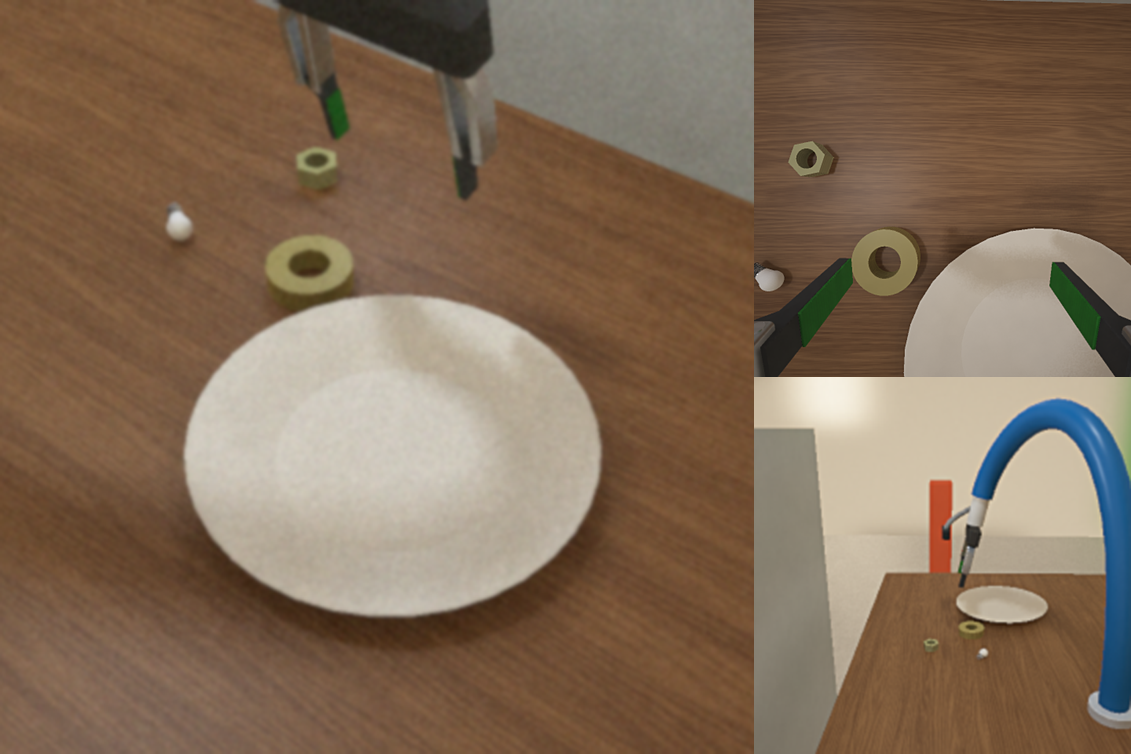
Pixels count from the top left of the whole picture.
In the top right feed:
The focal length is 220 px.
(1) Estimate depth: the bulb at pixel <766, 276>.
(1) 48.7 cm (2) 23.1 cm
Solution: 2
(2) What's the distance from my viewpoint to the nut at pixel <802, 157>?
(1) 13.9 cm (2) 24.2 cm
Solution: 2
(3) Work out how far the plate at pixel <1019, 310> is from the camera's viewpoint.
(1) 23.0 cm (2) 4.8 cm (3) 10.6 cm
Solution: 1
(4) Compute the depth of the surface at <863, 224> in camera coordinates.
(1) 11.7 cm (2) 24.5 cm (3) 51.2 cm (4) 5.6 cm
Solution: 2
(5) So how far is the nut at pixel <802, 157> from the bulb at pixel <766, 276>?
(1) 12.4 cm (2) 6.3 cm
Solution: 1
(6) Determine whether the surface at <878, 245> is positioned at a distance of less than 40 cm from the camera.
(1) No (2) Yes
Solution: 2
